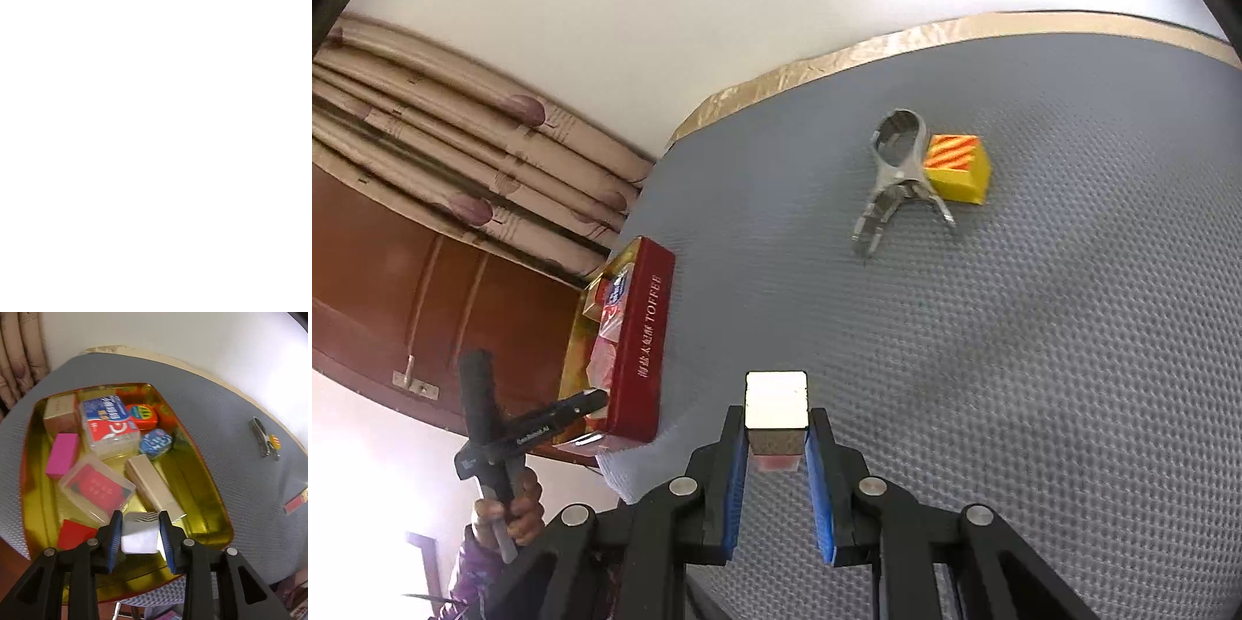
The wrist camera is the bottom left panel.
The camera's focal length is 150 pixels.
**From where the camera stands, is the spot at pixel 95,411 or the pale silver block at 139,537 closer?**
The pale silver block at 139,537

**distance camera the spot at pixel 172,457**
~202 millimetres

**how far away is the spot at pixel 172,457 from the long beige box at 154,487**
~62 millimetres

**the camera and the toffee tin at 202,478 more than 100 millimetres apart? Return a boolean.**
True

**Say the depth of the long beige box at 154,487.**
~158 millimetres

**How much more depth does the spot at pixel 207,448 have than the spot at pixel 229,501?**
~39 millimetres

